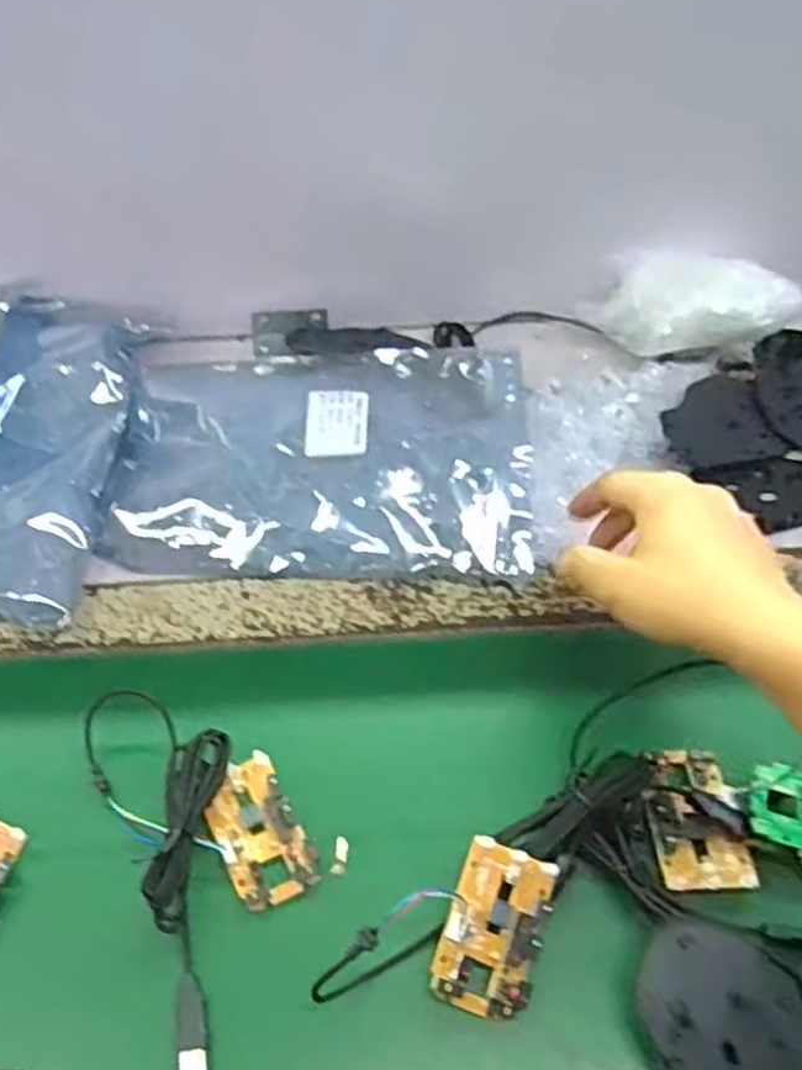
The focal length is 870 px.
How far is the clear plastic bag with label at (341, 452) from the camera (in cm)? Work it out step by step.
Opposite edges: (113, 468), (531, 468)
Real size ≈ 28.0 cm
Size in the image = 531 − 113 = 418 px
Depth = focal length × real size ÷ size in the image = 870 × 28.0 ÷ 418 = 58.3 cm
